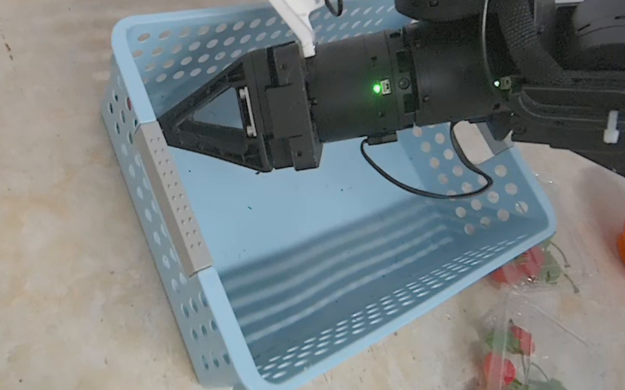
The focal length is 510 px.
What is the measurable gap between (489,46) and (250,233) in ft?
0.61

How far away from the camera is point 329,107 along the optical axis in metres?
0.28

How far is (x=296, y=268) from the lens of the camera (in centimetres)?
38.3

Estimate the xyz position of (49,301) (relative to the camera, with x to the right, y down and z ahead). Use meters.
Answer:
(-0.149, 0.058, 0.274)

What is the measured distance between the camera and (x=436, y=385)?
1.415 feet

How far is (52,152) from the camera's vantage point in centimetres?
29.9

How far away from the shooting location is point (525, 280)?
483 mm

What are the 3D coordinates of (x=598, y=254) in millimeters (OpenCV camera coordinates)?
(270, 49, 619)

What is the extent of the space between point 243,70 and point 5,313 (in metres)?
0.18

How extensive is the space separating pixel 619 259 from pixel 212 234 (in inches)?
18.41

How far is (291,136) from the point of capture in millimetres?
275

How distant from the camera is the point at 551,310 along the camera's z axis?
54.0 cm

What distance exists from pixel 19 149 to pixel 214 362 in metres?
0.17

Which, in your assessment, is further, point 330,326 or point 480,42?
point 330,326

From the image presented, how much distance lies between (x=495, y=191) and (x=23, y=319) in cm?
35.1

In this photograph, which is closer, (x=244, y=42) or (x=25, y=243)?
(x=25, y=243)

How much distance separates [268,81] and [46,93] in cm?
15.5

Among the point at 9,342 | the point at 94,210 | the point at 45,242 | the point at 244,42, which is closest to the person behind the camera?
the point at 9,342

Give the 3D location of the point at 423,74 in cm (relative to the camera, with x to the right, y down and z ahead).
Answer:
(5.1, -5.7, 27.4)

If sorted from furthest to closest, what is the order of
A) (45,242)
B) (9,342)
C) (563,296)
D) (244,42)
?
(563,296)
(244,42)
(45,242)
(9,342)

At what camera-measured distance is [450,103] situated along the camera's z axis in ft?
0.92

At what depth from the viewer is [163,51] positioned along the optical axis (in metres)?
0.31

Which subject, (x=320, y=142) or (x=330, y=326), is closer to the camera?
(x=320, y=142)
